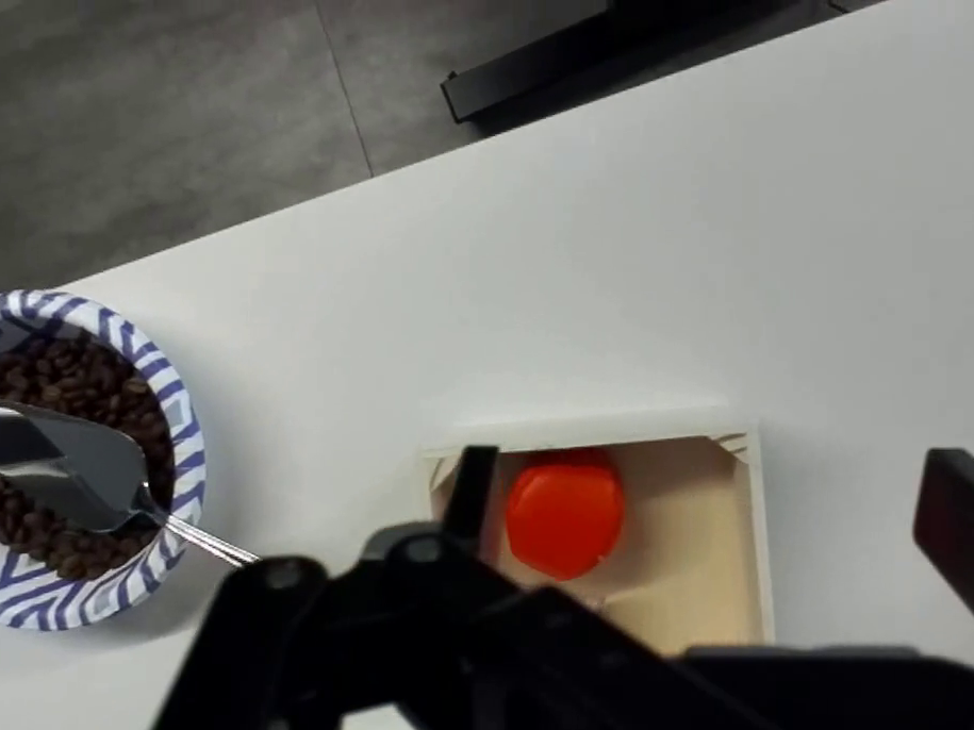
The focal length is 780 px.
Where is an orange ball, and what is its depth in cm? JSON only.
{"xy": [566, 501], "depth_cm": 31.5}
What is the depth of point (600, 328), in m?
0.36
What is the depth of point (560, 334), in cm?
35.7
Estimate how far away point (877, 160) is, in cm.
34.0
